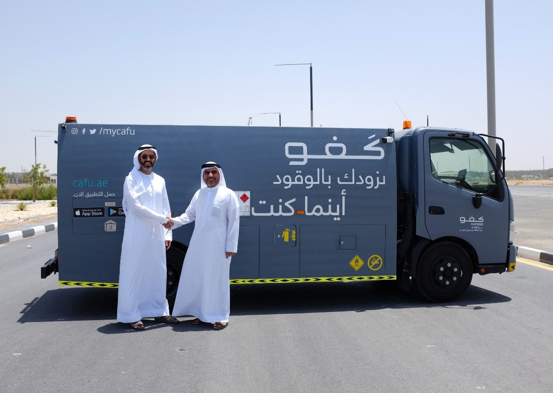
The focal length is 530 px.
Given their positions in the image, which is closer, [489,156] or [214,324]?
[214,324]

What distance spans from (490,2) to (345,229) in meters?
8.43

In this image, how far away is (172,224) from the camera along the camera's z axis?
6.31 metres

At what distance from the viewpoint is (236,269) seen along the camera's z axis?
22.5 ft

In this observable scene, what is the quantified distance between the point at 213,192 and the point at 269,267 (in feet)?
4.40

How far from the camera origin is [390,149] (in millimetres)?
7168

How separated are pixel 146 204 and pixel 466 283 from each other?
4474 mm

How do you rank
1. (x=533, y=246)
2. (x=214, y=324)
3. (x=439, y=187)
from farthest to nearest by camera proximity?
(x=533, y=246), (x=439, y=187), (x=214, y=324)

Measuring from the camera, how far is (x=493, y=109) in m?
12.5

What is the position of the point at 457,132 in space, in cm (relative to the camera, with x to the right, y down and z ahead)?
(252, -89, 730)

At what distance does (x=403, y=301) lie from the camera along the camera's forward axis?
7.52m

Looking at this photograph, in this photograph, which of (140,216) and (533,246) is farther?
(533,246)

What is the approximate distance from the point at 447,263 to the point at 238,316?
298 centimetres

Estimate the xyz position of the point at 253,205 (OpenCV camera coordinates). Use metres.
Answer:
(-0.30, 0.12, 6.86)

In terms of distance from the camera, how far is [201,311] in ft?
20.4

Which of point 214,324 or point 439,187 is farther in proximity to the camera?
point 439,187

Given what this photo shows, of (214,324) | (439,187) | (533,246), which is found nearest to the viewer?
(214,324)

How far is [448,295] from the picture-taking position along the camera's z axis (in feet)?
23.9

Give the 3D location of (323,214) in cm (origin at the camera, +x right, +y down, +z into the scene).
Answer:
(63, 24, 701)

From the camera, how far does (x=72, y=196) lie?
6578 millimetres

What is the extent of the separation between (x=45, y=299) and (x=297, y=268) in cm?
368

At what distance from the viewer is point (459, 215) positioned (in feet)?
23.8

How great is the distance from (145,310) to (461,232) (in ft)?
14.2
